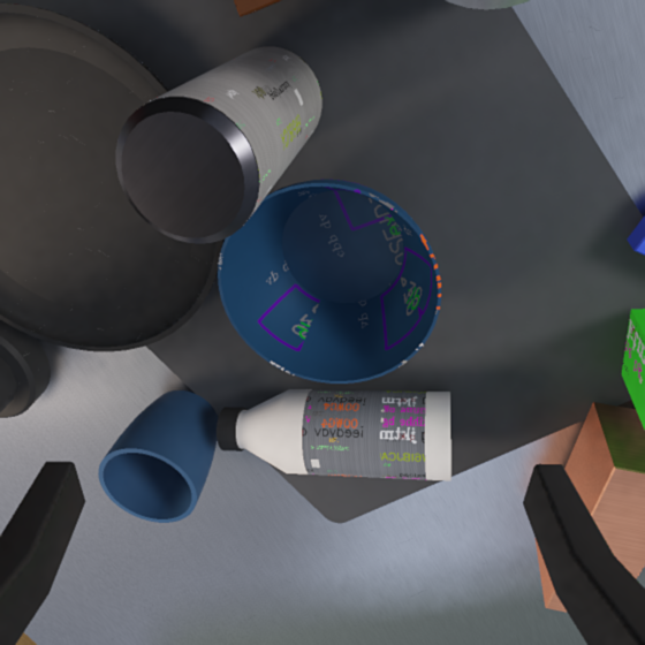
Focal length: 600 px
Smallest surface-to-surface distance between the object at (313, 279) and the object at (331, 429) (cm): 4.2
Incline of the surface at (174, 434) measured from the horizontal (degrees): 87
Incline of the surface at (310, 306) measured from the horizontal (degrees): 62
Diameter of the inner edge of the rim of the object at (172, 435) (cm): 6.2
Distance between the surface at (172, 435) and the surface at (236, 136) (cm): 24.7
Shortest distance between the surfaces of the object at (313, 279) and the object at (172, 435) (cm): 10.0
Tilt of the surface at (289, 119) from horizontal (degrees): 90
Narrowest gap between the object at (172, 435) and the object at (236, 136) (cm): 18.6
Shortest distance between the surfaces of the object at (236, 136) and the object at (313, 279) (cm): 0.6
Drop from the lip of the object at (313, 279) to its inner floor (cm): 5.3
